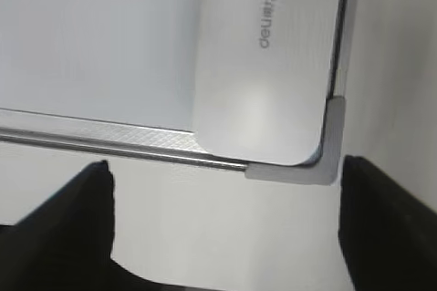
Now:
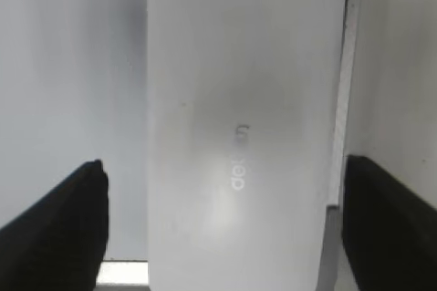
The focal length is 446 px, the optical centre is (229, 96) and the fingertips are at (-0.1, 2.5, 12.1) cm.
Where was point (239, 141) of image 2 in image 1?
[267, 10]
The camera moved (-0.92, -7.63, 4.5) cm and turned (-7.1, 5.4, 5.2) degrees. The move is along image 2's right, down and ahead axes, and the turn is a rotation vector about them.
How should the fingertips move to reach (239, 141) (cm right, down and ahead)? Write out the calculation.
Same point in image 1: (267, 10)
Lens distortion: small
Corrected for the turn = (267, 10) rotated by (7.1, -5.4, -5.2) degrees = (215, -50)
Parallax in y = -50 - 141 = -191 px
Pixels from centre = -50 - 96 = -146 px
Depth = (focal length * move down - pixels from centre * move ahead) / parallax = (446 * (-7.63) - (-146) * 4.5) / (-191) = (-3402.98 - (-657)) / (-191) = -2745.98 / (-191) = 14.4 cm
Right of the camera = (x - centre x) * depth / focal length = (239 - 229) * 14.4 / 446 = 0.3 cm
Down from the camera = (y - centre y) * depth / focal length = (141 - 96) * 14.4 / 446 = 1.5 cm
Offset = (right, down, depth) - fingertips = (0.3, 1.5, 14.4) - (-0.1, 2.5, 12.1) = (0.4, -1.0, 2.3) cm
Is that point where the fingertips would close? no
